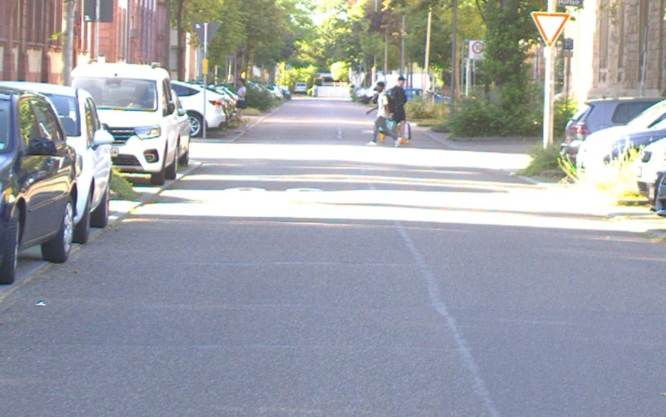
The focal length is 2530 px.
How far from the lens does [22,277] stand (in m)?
18.7

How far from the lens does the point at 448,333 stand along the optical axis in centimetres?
1574

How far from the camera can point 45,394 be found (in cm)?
1243

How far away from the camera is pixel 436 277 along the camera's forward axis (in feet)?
67.2

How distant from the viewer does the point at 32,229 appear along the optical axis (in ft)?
61.0

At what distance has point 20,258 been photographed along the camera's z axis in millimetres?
18462
